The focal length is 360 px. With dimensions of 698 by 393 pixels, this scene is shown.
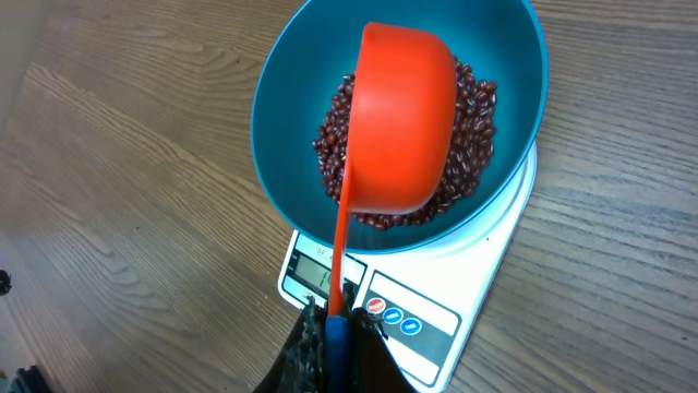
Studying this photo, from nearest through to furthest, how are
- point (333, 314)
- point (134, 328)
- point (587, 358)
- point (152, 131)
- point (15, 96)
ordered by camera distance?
point (333, 314), point (587, 358), point (134, 328), point (152, 131), point (15, 96)

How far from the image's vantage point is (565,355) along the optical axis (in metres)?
0.21

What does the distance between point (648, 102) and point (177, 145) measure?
1.440 ft

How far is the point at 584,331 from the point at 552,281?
0.03 metres

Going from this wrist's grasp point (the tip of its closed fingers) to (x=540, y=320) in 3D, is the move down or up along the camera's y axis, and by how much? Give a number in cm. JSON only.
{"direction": "down", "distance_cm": 4.5}

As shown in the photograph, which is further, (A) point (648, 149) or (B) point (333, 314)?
(A) point (648, 149)

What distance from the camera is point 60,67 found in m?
0.60

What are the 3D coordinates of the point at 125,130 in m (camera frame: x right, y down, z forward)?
(-0.300, -0.088, 0.479)

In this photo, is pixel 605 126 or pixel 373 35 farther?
pixel 605 126

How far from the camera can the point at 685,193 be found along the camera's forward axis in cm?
20.1

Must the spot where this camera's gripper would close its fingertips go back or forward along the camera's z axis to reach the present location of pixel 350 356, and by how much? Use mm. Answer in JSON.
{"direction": "back", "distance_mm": 21}

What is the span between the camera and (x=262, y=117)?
0.23 metres

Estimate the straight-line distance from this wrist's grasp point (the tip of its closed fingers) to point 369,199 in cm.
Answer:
3.6

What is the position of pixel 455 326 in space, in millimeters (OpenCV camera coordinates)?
(71, 85, 228)

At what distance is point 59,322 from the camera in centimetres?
48.0

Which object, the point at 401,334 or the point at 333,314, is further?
the point at 401,334

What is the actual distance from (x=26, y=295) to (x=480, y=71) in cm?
69.0

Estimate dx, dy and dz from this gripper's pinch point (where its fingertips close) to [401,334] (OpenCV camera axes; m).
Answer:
(0.039, 0.062, 0.151)

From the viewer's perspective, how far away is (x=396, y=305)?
24.9 cm

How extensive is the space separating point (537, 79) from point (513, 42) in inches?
1.41

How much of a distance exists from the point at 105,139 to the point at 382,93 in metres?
0.54

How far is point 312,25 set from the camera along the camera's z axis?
22.9 cm

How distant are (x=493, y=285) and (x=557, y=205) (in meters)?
0.07

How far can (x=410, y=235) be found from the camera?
0.21 m

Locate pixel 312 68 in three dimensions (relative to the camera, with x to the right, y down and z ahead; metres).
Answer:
(-0.024, -0.089, 0.249)

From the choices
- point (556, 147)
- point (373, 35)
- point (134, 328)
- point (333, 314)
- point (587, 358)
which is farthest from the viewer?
point (134, 328)

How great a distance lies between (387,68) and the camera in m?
0.10
